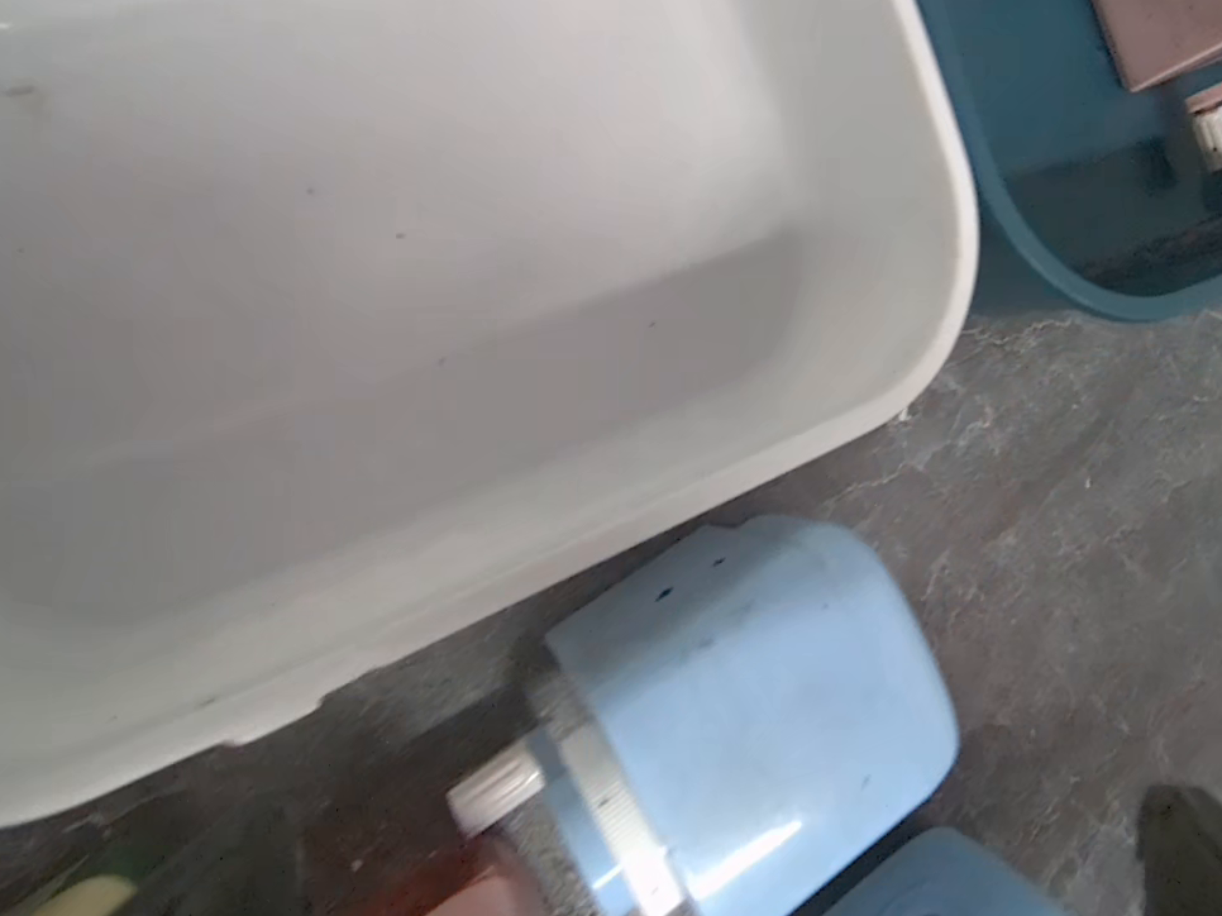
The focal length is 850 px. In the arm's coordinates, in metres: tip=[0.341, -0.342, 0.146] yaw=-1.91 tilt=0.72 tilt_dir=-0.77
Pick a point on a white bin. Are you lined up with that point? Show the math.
White bin: pixel (273, 157)
Going straight down, the gripper lands at: (593, 728)
Gap right in the picture ≈ -0.067 m
Gap up in the picture ≈ 0.116 m
Picture right, in the arm's axes = (cos(yaw), sin(yaw)) = (cos(-1.91), sin(-1.91)) = (-0.333, -0.943)
Picture up, in the arm's axes = (-sin(yaw), cos(yaw)) = (0.943, -0.333)
Move = gap right × picture right + gap up × picture up = -0.067 × (-0.333, -0.943) + 0.116 × (0.943, -0.333) = (0.132, 0.025) m
Target = tip + move = (0.341, -0.342) + (0.132, 0.025) = (0.473, -0.317) m
Length of the move = √(0.132² + 0.025²) = 0.134 m
Lined up (within 0.02 m)? 0.134 ≥ 0.02, so no
